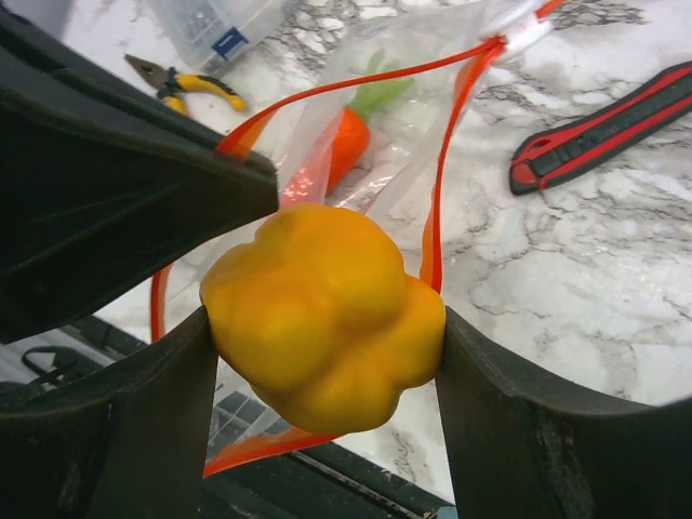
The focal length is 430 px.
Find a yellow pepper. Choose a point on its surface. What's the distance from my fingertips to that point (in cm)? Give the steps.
Where the fingertips would meet: at (331, 318), depth ≈ 14.9 cm
Yellow pepper: at (320, 318), depth ≈ 10.8 cm
Ahead = object depth - fingertip depth = 10.8 - 14.9 = -4.1 cm
Right of the fingertips ≈ -0.1 cm
Down from the fingertips ≈ -0.5 cm
Distance = sqrt(ahead^2 + right^2 + down^2) = sqrt((-4.1)^2 + (-0.1)^2 + (-0.5)^2) = 4.1 cm
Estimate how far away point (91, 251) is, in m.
0.11
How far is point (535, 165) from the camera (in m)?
0.29
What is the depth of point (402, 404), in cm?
31.9
